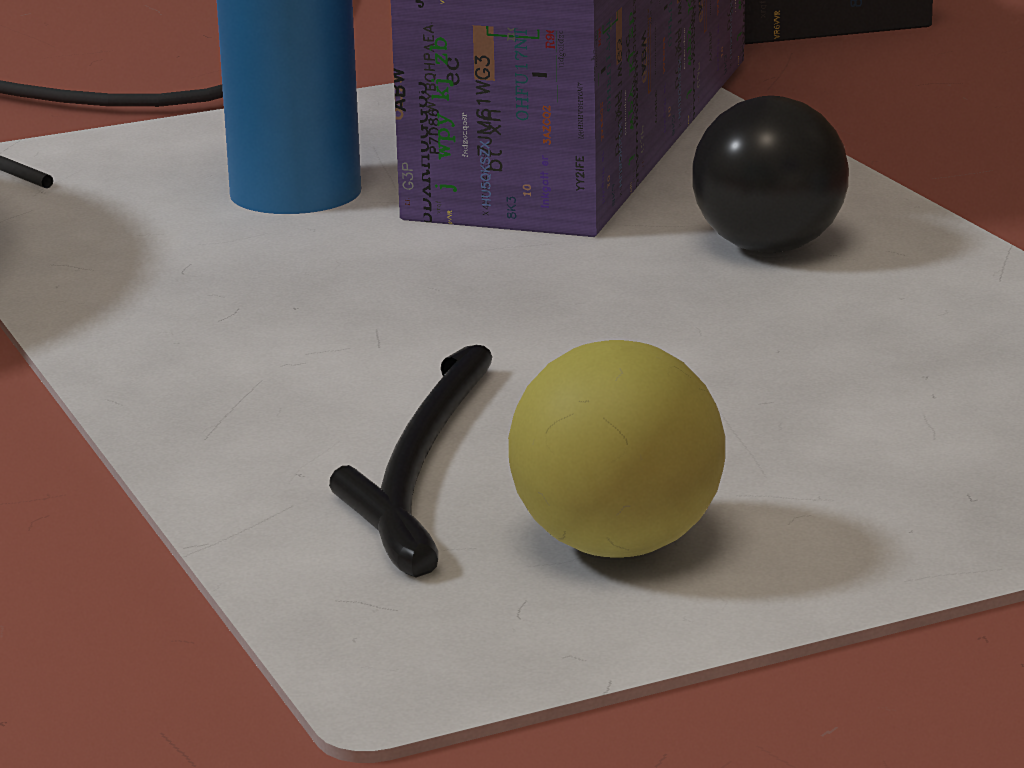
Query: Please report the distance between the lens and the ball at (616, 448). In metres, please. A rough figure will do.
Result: 0.51
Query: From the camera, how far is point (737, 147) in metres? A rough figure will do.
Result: 0.67
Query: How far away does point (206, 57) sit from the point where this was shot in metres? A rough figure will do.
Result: 0.87
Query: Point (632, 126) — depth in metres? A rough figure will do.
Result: 0.73
